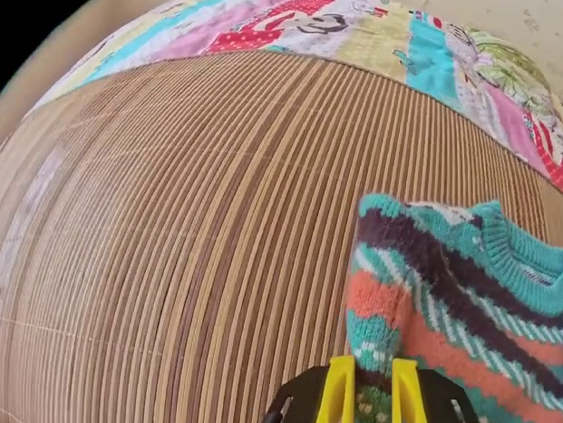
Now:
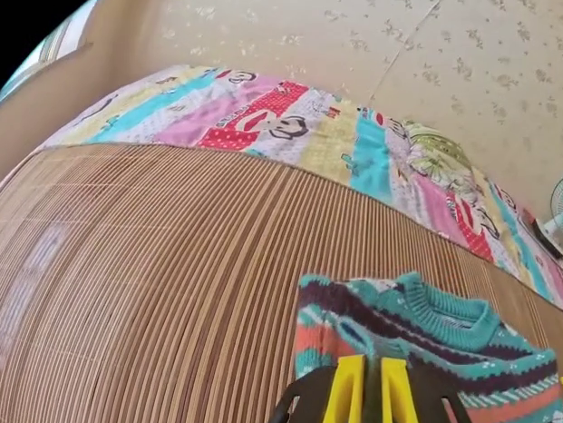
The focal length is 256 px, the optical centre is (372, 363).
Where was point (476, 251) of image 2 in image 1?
[557, 185]
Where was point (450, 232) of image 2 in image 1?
[529, 156]
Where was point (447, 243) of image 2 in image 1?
[527, 169]
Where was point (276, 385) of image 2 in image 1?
[297, 348]
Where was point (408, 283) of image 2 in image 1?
[487, 217]
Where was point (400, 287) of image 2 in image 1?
[477, 220]
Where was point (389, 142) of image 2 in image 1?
[451, 46]
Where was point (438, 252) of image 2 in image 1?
[517, 179]
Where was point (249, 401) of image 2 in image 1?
[258, 377]
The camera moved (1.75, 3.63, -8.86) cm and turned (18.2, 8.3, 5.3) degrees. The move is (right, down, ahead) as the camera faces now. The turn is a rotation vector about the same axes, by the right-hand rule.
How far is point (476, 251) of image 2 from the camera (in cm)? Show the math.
In image 1: (557, 185)
Lens distortion: too large to triangulate
Depth ≈ 64.7 cm
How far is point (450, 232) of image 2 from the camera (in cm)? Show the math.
In image 1: (529, 156)
Lens distortion: too large to triangulate
Depth ≈ 62.0 cm
